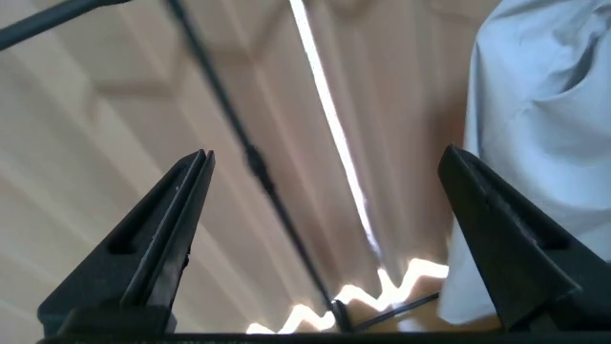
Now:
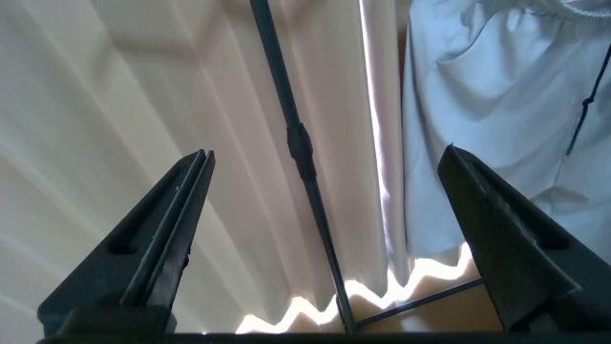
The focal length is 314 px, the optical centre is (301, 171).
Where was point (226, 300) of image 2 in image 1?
[230, 310]
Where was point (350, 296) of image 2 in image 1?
[349, 301]
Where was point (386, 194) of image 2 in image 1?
[364, 198]
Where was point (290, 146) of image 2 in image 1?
[248, 164]
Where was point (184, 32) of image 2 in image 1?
[158, 73]
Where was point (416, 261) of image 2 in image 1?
[409, 262]
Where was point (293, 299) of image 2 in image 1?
[294, 307]
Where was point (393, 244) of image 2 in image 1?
[381, 246]
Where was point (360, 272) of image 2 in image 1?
[354, 276]
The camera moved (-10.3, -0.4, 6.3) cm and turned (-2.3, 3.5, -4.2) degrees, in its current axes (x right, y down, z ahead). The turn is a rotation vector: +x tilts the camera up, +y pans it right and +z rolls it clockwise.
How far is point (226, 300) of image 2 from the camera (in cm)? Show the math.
In image 1: (230, 310)
Lens distortion: small
With the camera's turn undone = (230, 310) rotated by (2.3, -3.5, 4.2) degrees = (201, 291)
Shift in x = 201 - 226 = -25 px
Pixels from centre = 201 - 301 = -100 px
Depth = (focal length * move right - pixels from centre * move ahead) / shift = (314 * (-10.3) - (-100) * 6.3) / (-25) = (-3234.2 - (-630)) / (-25) = -2604.2 / (-25) = 104.2 cm
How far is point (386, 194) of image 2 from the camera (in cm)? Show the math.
In image 1: (364, 198)
Lens distortion: small
With the camera's turn undone = (364, 198) rotated by (2.3, -3.5, 4.2) degrees = (342, 189)
Shift in x = 342 - 386 = -44 px
Pixels from centre = 342 - 301 = 41 px
Depth = (focal length * move right - pixels from centre * move ahead) / shift = (314 * (-10.3) - 41 * 6.3) / (-44) = (-3234.2 - 258.3) / (-44) = -3492.5 / (-44) = 79.4 cm
